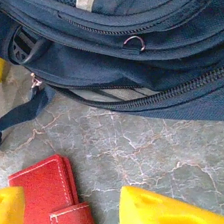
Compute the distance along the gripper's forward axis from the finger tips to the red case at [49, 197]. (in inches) 3.7 inches
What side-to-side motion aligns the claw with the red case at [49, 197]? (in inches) Left by 0.7 inches
